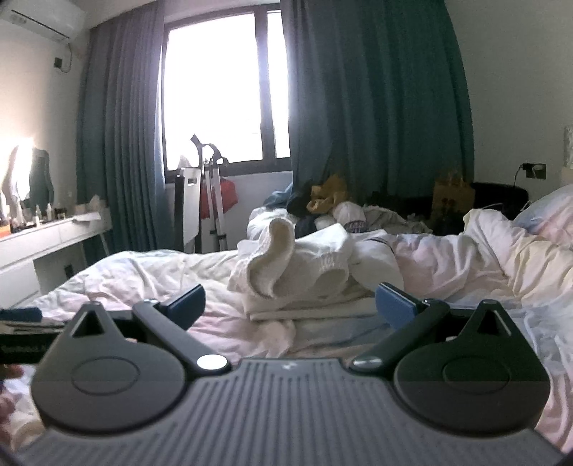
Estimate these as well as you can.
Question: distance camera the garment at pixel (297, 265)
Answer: 0.48 metres

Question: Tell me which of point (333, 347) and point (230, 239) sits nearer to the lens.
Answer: Point (333, 347)

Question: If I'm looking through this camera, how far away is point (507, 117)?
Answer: 1.25 metres

